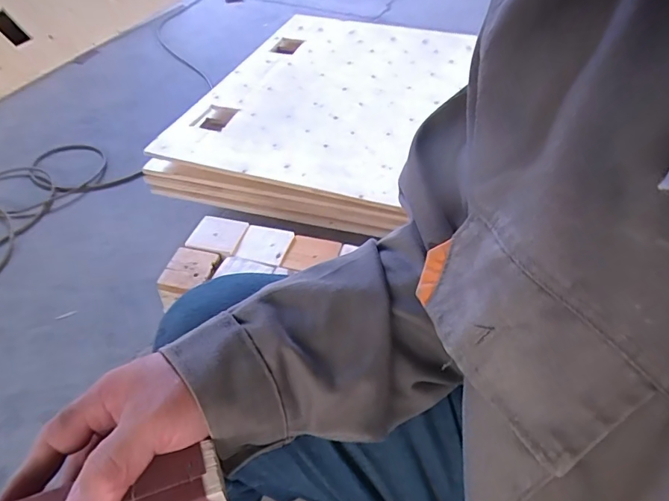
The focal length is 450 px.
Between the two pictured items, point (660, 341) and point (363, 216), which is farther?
point (363, 216)

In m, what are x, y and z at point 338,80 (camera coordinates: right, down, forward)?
(0.011, -0.544, 1.439)

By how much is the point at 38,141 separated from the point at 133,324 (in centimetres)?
83.5

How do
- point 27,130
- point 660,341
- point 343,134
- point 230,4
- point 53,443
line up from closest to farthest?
point 660,341, point 53,443, point 343,134, point 27,130, point 230,4

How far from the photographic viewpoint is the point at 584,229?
19.8 centimetres

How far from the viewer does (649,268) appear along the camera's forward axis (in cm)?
19.1

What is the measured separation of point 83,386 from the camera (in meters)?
0.873

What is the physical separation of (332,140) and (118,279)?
644mm

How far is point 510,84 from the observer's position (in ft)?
0.752

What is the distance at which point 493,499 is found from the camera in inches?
8.77

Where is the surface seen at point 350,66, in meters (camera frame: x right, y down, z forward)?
(0.053, -0.636, 1.557)

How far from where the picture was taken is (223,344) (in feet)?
0.933

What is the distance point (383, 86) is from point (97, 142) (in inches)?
37.71

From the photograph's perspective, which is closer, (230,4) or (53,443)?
(53,443)

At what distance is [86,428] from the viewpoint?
10.65 inches

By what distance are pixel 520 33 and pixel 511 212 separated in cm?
8.7

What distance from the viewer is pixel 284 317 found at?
31.3 cm

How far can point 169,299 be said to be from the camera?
783 mm

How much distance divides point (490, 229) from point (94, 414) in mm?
256

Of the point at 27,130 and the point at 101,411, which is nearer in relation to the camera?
the point at 101,411

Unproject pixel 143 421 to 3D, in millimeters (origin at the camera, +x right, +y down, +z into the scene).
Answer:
(-106, 95, 245)

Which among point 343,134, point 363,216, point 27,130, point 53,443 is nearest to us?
point 53,443

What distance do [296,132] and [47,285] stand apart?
28.55 inches
